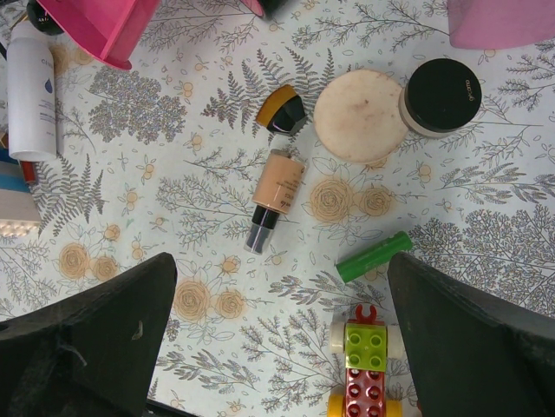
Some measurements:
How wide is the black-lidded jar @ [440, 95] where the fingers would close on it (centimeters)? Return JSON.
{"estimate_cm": 6.4}
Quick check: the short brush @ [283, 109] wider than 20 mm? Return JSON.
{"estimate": true}
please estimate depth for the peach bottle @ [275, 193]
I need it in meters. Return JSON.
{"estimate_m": 0.333}
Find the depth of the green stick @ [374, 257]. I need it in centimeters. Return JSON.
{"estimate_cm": 32.8}
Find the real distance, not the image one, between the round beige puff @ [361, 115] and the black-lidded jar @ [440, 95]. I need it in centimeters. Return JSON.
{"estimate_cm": 6.9}
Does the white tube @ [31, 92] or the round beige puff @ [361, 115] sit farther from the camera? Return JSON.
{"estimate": "white tube"}
